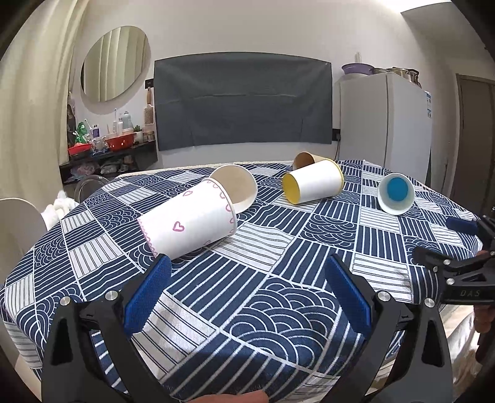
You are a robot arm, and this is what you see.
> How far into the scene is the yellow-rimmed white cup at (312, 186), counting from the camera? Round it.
29 centimetres
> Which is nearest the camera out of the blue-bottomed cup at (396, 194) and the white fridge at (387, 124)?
The blue-bottomed cup
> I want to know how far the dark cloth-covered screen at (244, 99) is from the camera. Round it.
103 centimetres
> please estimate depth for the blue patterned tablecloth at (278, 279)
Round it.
16 centimetres
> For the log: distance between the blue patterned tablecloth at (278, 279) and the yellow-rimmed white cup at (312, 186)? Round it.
18 centimetres
